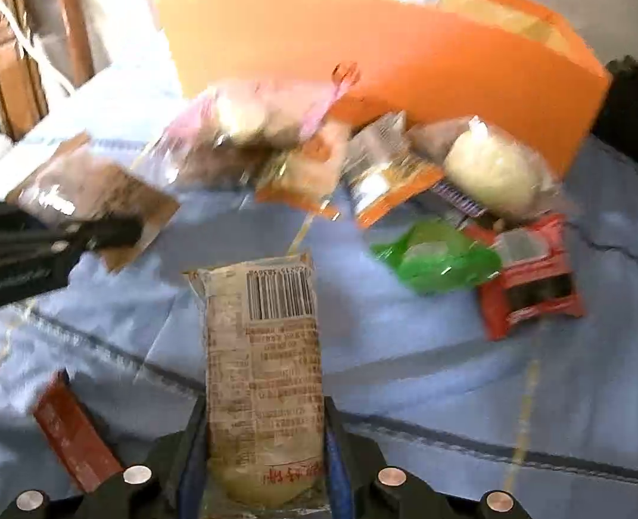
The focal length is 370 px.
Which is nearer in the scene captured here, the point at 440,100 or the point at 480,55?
the point at 480,55

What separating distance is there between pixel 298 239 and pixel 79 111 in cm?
35.2

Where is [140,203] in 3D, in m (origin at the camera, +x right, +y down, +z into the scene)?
(-0.103, -0.036, 0.195)

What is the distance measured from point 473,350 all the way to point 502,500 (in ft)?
0.46

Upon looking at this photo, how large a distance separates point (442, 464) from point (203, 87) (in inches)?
13.69

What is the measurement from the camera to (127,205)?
0.19 meters

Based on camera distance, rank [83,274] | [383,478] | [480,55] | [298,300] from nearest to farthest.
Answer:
1. [383,478]
2. [298,300]
3. [480,55]
4. [83,274]

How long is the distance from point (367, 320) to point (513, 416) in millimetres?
102

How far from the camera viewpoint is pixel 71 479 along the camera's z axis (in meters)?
0.14

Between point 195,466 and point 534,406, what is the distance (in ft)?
0.61

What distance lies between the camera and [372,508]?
64 millimetres

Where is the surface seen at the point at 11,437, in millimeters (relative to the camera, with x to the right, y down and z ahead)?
(-197, 109, 153)

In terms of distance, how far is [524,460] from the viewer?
157 millimetres

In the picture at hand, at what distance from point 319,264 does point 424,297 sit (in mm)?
67

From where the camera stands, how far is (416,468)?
158 millimetres

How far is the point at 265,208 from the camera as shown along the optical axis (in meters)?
0.25

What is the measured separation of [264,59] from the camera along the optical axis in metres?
0.26

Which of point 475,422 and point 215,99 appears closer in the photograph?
point 475,422

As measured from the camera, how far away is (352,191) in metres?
0.25

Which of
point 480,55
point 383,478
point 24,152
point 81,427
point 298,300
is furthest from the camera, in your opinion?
point 24,152

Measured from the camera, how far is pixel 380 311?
8.19 inches

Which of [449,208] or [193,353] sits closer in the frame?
[193,353]

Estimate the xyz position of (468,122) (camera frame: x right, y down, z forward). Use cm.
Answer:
(10.2, -9.4, 22.2)
